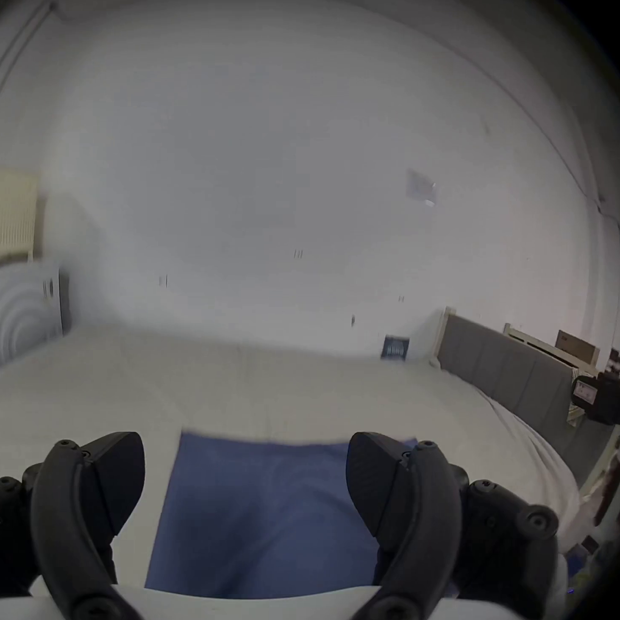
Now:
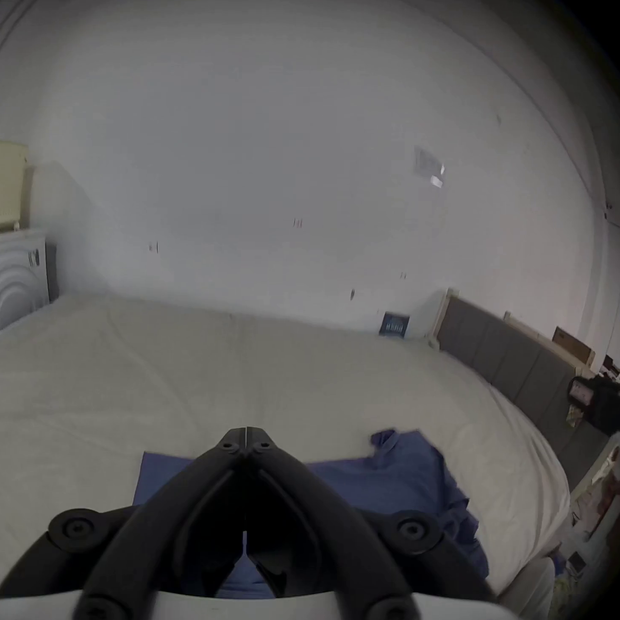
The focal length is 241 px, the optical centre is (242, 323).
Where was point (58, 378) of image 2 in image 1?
[77, 402]
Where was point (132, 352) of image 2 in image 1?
[146, 380]
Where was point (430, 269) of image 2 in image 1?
[427, 290]
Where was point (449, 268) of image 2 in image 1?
[446, 287]
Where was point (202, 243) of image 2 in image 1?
[208, 277]
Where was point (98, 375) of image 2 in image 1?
[115, 401]
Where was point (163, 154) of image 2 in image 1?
[170, 191]
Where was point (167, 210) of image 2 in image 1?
[175, 246]
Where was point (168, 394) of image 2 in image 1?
[180, 418]
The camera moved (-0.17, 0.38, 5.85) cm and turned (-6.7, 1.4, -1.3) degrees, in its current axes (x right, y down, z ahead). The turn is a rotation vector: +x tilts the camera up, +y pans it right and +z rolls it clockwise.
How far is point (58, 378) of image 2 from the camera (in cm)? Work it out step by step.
Same point in image 1: (77, 402)
Lens distortion: too large to triangulate
Estimated depth ≈ 47.2 cm
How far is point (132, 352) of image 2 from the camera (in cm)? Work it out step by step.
Same point in image 1: (146, 380)
Lens distortion: too large to triangulate
Estimated depth ≈ 64.1 cm
